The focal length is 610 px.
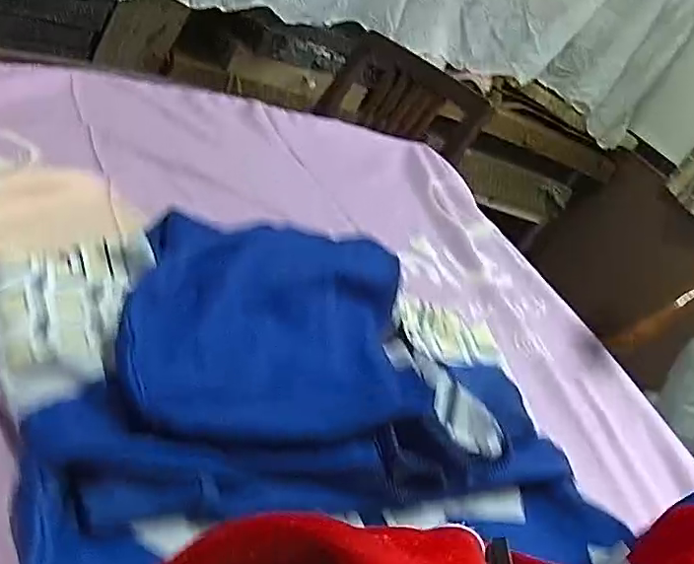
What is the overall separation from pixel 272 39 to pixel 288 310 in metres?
1.085

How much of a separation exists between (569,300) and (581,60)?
2.390ft

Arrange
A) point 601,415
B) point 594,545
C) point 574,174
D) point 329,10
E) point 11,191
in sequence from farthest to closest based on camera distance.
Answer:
point 574,174 > point 329,10 > point 601,415 > point 11,191 > point 594,545

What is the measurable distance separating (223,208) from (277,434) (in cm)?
27.1

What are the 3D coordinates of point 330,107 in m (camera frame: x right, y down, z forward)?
(-0.042, -0.365, 1.235)

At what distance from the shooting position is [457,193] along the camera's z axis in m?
0.767

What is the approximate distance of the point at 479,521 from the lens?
0.301 m

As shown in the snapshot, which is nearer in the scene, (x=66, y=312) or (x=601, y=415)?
(x=66, y=312)

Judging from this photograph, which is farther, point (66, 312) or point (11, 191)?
point (11, 191)

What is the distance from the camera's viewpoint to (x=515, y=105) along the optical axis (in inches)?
58.67

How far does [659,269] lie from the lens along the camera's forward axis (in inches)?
60.94

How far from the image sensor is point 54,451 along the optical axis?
0.667 feet

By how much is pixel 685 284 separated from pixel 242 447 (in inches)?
62.14

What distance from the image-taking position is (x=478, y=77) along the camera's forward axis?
4.663ft

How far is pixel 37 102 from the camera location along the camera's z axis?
1.619 ft

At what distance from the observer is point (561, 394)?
471mm

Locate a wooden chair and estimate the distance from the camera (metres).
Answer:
(396,98), 1.173 metres

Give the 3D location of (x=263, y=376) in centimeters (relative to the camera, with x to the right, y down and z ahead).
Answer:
(-4.0, 4.3, 28.2)
